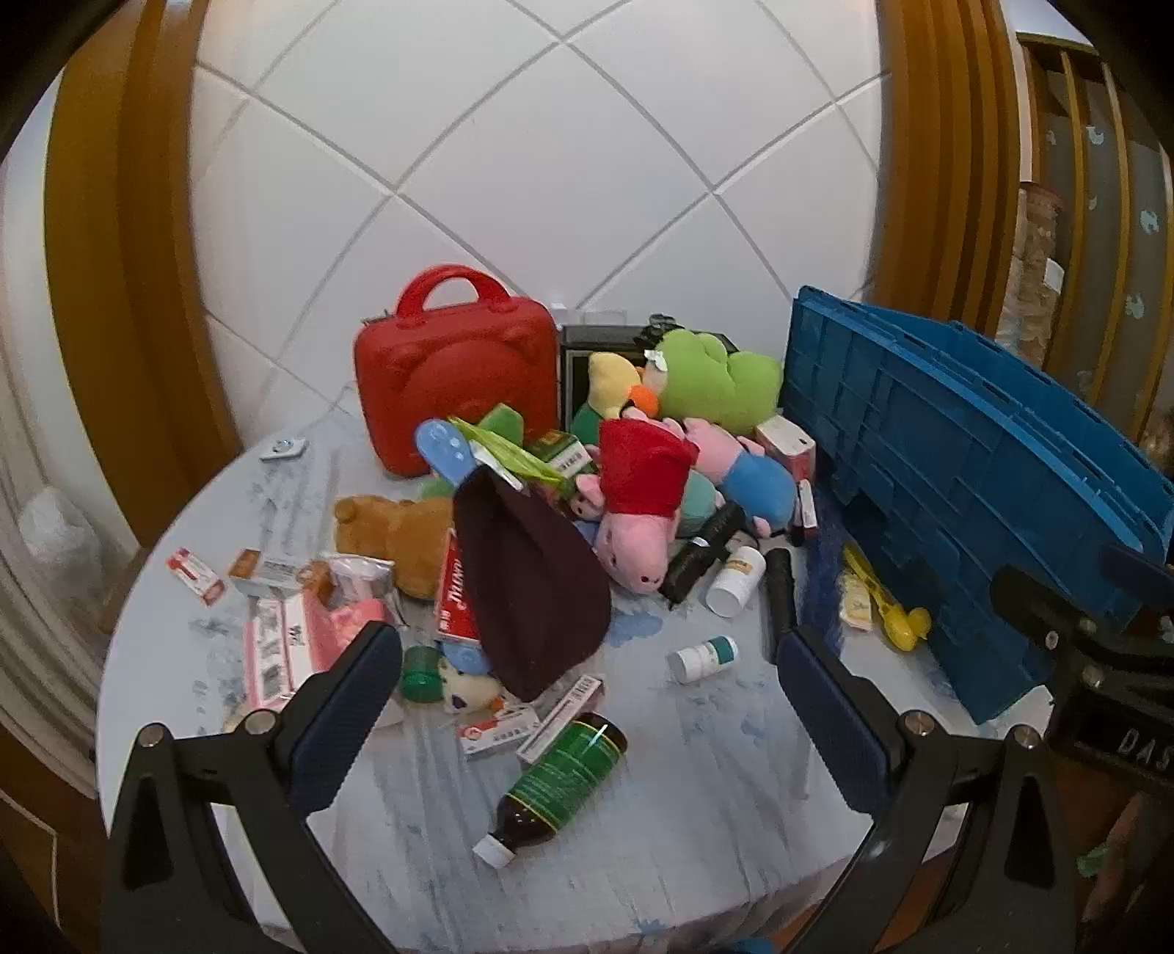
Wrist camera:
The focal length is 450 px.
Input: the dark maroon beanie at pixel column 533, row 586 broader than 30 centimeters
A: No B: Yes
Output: A: No
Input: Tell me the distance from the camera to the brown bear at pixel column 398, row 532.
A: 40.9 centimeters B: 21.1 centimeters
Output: A: 40.9 centimeters
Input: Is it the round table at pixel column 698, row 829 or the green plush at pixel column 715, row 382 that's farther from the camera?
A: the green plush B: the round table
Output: A: the green plush
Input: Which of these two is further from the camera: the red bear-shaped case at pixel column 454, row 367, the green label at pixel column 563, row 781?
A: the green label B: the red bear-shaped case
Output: B: the red bear-shaped case
